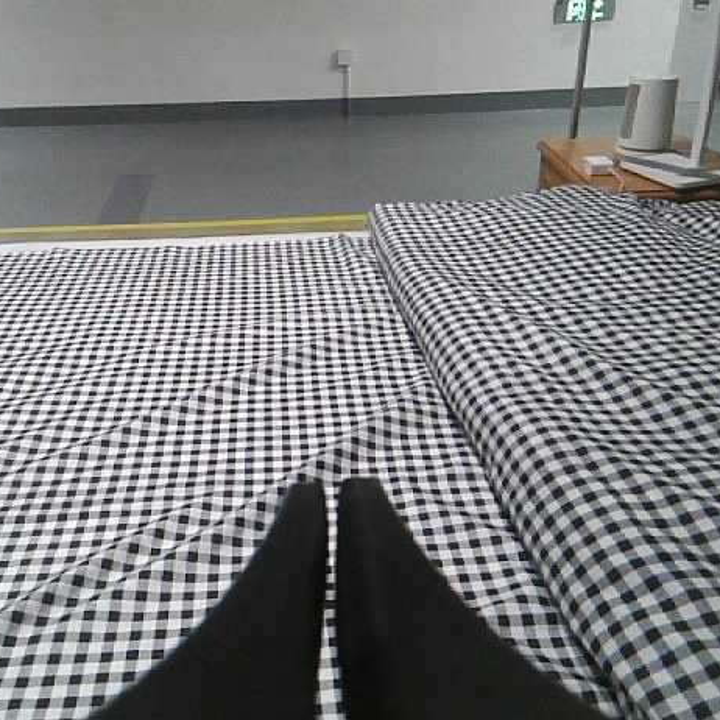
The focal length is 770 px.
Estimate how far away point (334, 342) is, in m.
1.108
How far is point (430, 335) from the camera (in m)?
1.022
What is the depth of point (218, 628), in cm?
7.8
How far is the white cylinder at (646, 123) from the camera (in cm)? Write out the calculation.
Real size ≈ 17.9 cm
Opposite edges: (643, 151), (652, 75)
Size in pixels = √((652 - 643)² + (151 - 75)²) = 77 px
Distance from the camera = focal length × real size / size in pixels = 770 × 17.9 / 77 = 179.0 cm
